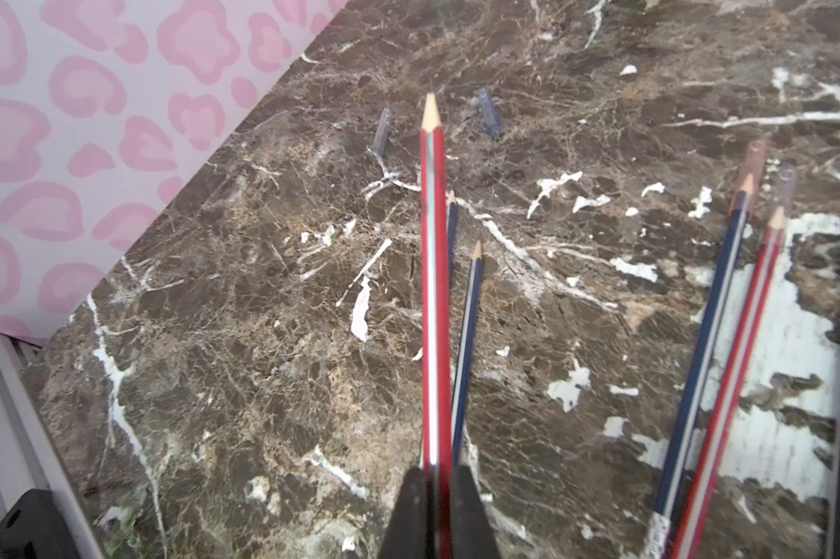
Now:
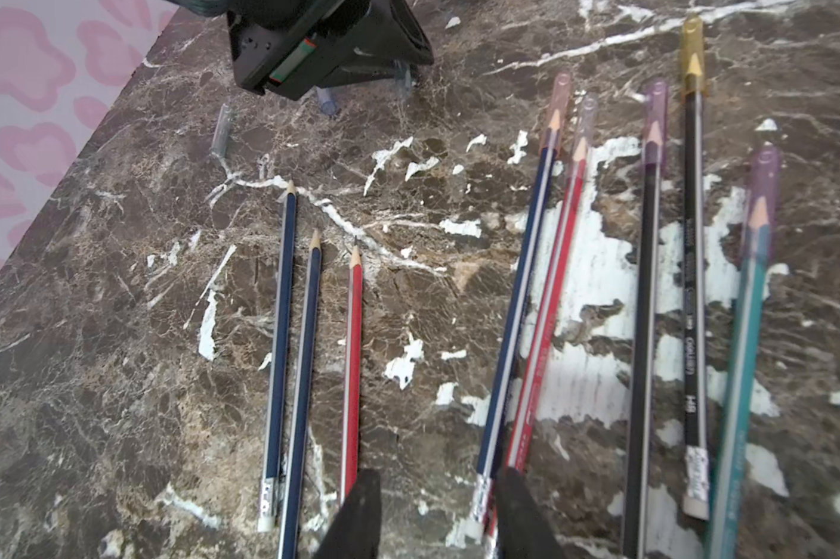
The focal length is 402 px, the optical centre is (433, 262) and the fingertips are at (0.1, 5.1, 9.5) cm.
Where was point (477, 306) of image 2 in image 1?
[652, 349]
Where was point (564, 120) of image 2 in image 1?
[757, 185]
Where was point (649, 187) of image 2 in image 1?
out of view
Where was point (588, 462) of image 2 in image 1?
[778, 531]
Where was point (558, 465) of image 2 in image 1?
[742, 525]
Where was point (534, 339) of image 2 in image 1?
[721, 396]
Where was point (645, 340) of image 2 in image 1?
out of view
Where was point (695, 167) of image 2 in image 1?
out of view
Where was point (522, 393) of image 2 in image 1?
[707, 447]
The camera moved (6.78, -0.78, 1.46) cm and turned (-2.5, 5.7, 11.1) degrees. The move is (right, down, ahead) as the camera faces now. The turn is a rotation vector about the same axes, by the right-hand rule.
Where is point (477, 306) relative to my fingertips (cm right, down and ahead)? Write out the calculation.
Match in image 1: (652, 349)
Lens distortion: small
Without the rotation = (652, 349) rotated by (2.5, -5.7, -11.1) degrees = (612, 290)
Parallax in x = 612 - 477 = 135 px
Pixels from centre = 612 - 433 = 179 px
Depth = (focal length * move right - pixels from centre * move ahead) / parallax = (402 * 6.78 - 179 * 1.46) / 135 = (2725.56 - 261.34) / 135 = 2464.22 / 135 = 18.3 cm
Right of the camera = (x - centre x) * depth / focal length = (477 - 433) * 18.3 / 402 = 2.0 cm
Down from the camera = (y - centre y) * depth / focal length = (306 - 262) * 18.3 / 402 = 2.0 cm
From the fingertips = (right, down, depth) - fingertips = (2.0, 2.0, 18.3) - (0.1, 5.1, 9.5) = (1.9, -3.1, 8.8) cm
Between the fingers? no
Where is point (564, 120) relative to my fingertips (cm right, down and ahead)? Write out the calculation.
Match in image 1: (757, 185)
Lens distortion: small
Without the rotation = (757, 185) rotated by (2.5, -5.7, -11.1) degrees = (679, 119)
Parallax in x = 679 - 564 = 115 px
Pixels from centre = 679 - 433 = 246 px
Depth = (focal length * move right - pixels from centre * move ahead) / parallax = (402 * 6.78 - 246 * 1.46) / 115 = (2725.56 - 359.16) / 115 = 2366.4 / 115 = 20.6 cm
Right of the camera ~ 6.7 cm
Down from the camera ~ -6.8 cm
From the fingertips = (right, down, depth) - fingertips = (6.7, -6.8, 20.6) - (0.1, 5.1, 9.5) = (6.6, -11.9, 11.1) cm
Between the fingers? no
